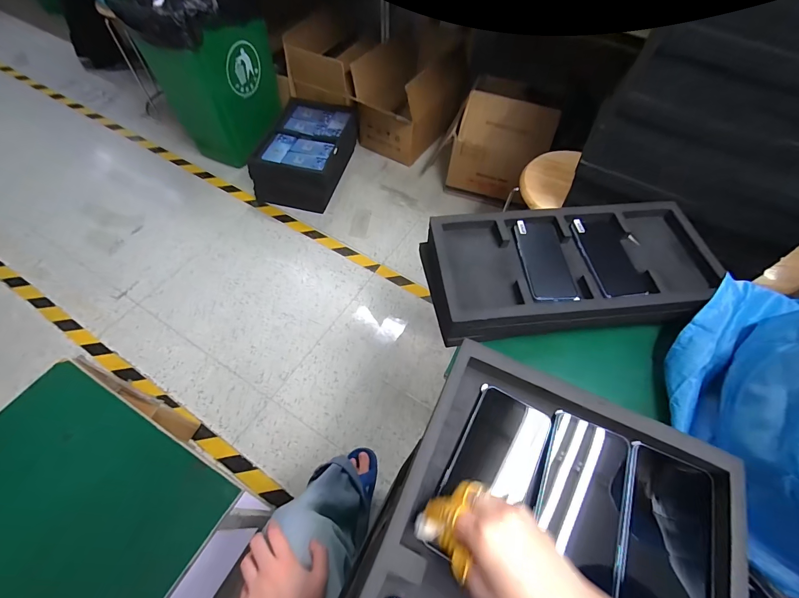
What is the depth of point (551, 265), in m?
0.631
